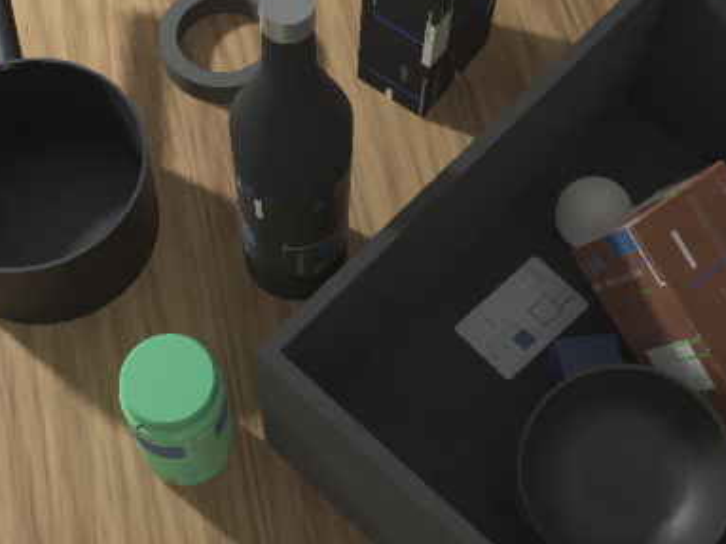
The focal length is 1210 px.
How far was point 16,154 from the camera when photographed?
3.009 ft

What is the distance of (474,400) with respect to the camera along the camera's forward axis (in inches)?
33.39

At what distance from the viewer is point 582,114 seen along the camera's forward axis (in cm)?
88.2

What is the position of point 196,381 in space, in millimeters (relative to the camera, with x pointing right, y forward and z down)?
(-99, 715, 65)

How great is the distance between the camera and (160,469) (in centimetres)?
78.7

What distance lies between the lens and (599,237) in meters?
0.784

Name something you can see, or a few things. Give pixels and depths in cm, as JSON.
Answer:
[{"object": "bottle", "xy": [292, 152], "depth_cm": 70.0}, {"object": "card", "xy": [522, 317], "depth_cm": 87.5}, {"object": "bowl", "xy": [628, 472], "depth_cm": 77.9}]

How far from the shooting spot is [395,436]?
0.835 m

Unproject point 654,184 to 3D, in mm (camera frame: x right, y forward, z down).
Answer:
(221, 926, -67)

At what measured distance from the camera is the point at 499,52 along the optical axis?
3.207 ft

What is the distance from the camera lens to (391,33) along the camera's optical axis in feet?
2.886
